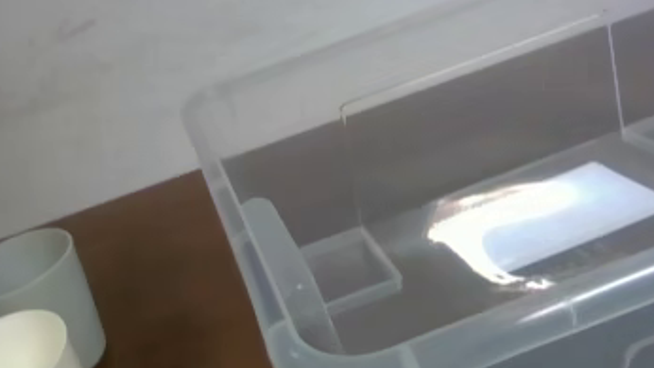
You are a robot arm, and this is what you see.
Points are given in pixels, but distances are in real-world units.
Going straight from the spot at pixel <488, 29> to the spot at pixel <418, 134> covers 3.1 inches.
From the lens, the spot at pixel <250, 78> is about 14.8 inches away.
Along the camera's viewing axis, the spot at pixel <418, 134> is 17.0 inches out.
